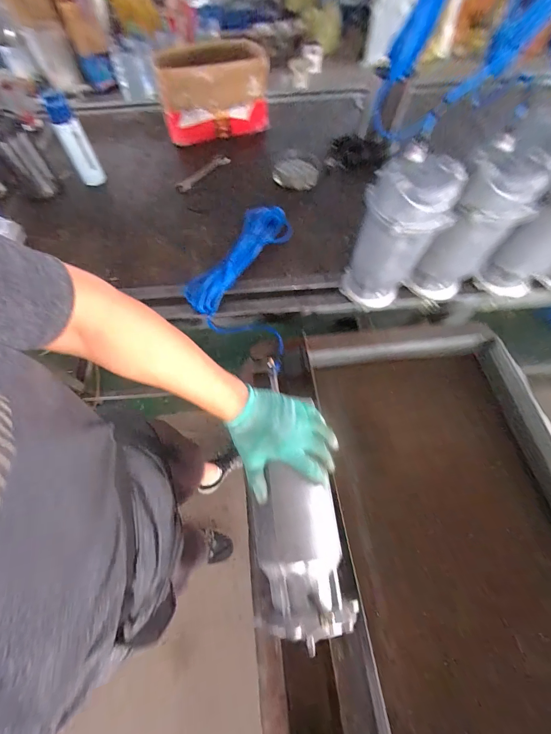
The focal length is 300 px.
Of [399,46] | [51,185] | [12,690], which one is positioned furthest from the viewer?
[51,185]

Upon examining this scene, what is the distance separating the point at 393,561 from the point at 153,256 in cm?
95.0

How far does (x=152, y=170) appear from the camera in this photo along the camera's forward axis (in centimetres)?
96.7

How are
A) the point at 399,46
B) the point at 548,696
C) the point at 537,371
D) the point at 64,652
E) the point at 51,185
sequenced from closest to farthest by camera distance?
1. the point at 64,652
2. the point at 548,696
3. the point at 399,46
4. the point at 51,185
5. the point at 537,371

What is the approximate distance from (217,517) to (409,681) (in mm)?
883

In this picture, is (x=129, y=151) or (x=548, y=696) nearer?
(x=548, y=696)

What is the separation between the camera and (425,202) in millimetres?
482

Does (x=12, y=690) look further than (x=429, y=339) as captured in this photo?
No

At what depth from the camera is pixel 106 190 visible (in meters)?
0.886

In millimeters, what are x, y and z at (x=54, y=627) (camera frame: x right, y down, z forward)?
(-161, 184, 221)

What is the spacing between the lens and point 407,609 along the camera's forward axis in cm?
70.0

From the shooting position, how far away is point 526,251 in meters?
0.660

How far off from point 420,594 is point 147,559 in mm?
611

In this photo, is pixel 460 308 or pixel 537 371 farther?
pixel 537 371

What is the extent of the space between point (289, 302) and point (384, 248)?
0.244m

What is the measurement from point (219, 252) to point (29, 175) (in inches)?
26.53

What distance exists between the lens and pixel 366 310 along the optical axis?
2.389 feet

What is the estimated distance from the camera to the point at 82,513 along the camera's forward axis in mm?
262

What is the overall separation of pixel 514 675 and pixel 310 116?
1736 mm

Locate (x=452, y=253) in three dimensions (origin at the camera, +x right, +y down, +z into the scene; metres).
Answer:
(0.367, -0.248, 0.647)

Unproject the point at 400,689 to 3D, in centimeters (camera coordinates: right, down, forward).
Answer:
(21.2, 55.7, 61.2)

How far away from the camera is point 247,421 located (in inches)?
17.22

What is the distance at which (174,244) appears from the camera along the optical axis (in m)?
0.789
